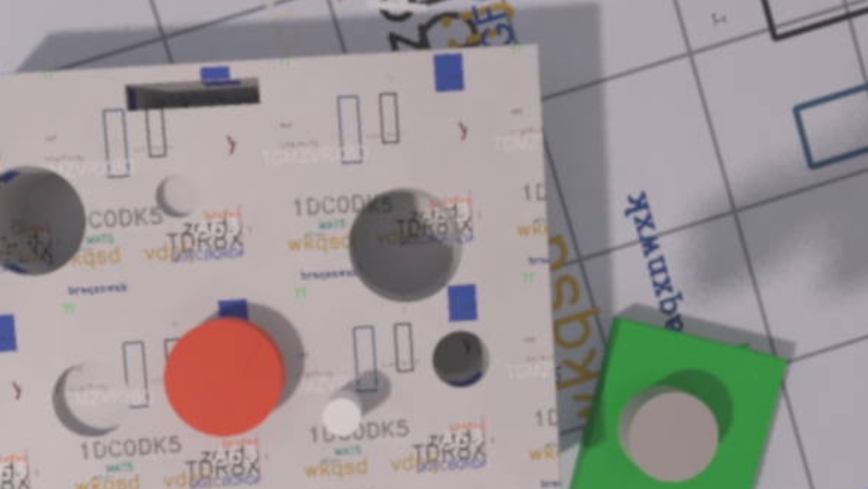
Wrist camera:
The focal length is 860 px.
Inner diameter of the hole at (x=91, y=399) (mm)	23
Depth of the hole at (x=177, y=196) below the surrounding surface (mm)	3
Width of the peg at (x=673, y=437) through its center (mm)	30
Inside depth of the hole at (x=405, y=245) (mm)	34
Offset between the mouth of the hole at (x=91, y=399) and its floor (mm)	4
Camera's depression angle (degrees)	86
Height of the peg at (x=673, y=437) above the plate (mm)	13
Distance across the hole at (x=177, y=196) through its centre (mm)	13
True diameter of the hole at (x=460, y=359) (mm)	18
